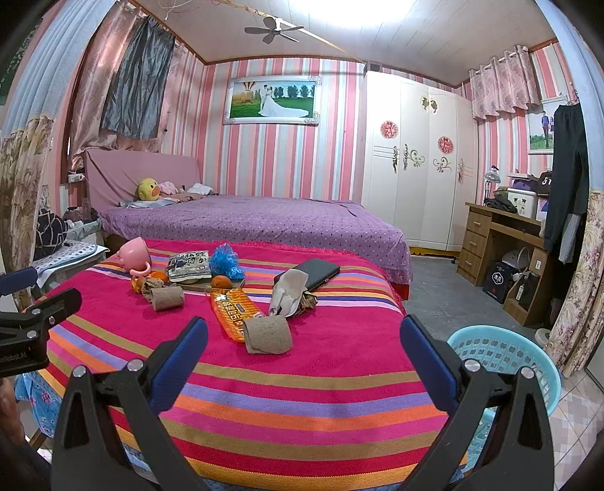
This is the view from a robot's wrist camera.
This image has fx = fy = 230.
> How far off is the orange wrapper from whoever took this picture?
Around 0.351 m.
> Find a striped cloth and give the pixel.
(302, 397)
